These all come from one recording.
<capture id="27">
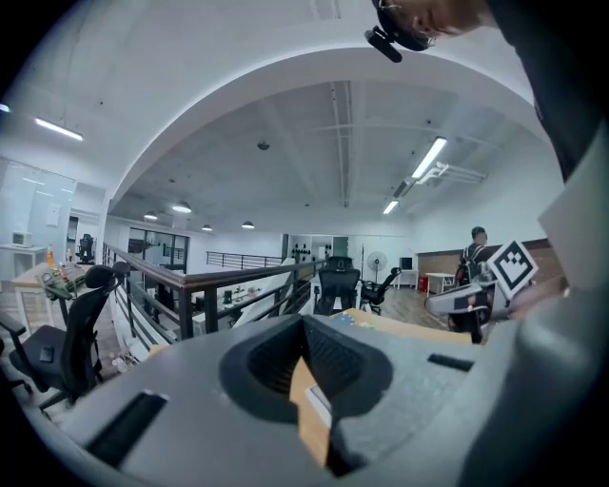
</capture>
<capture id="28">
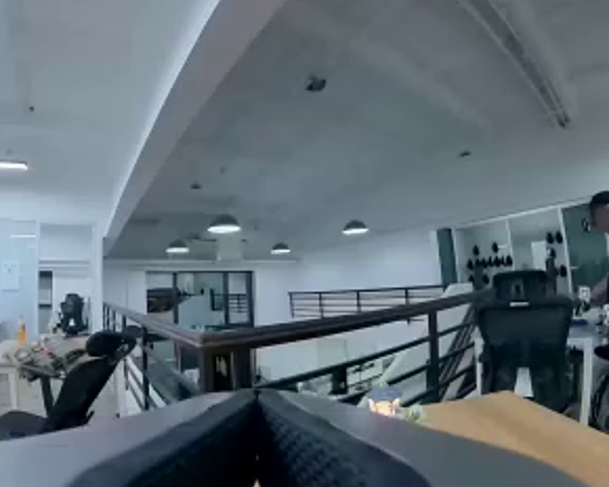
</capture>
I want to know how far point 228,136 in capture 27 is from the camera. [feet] 7.9 feet
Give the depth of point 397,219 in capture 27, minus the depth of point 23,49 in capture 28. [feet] 9.9 feet
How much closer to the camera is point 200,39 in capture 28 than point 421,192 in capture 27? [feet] 8.6 feet
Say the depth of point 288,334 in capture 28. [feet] 4.2 feet
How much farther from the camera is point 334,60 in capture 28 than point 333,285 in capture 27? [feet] 4.4 feet
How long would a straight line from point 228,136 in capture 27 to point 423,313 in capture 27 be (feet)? 18.5 feet
